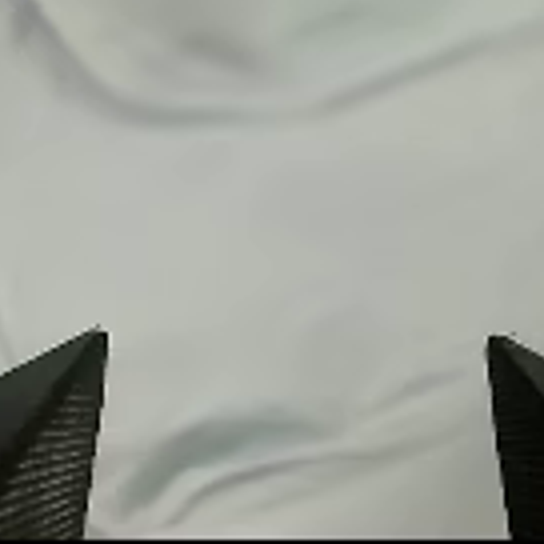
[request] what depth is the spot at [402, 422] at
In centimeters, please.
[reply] 33.2
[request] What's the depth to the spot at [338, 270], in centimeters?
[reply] 27.4
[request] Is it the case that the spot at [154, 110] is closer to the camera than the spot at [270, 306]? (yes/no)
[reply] yes
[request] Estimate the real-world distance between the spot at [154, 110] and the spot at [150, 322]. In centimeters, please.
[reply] 6.8
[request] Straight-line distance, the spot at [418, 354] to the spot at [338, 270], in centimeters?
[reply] 5.2
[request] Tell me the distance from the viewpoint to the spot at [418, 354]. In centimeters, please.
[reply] 30.9
